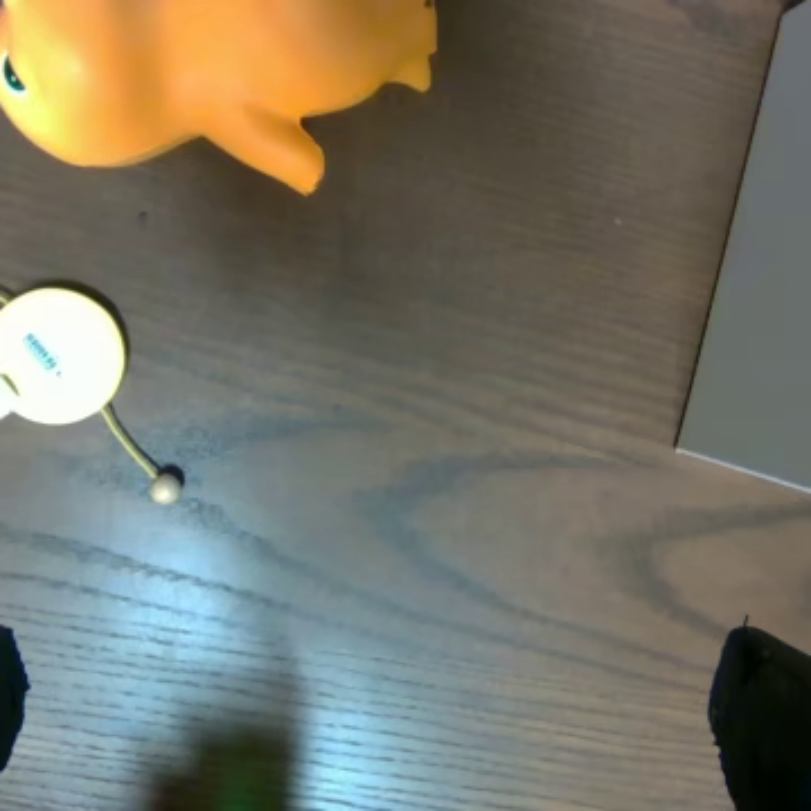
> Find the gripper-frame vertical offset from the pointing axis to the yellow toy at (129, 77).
Up by 65 millimetres
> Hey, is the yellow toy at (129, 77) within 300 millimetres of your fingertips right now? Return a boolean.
True
